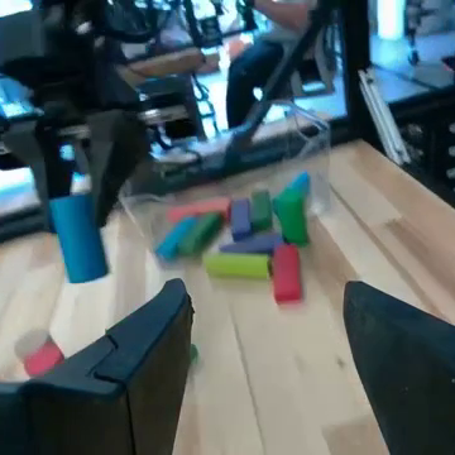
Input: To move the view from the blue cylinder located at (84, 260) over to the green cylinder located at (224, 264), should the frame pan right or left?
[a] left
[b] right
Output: b
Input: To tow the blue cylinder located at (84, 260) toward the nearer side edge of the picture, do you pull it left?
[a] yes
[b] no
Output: a
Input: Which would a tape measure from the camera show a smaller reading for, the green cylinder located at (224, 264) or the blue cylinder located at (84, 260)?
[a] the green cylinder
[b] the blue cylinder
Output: b
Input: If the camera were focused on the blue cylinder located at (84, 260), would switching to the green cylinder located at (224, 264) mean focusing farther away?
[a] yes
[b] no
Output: a
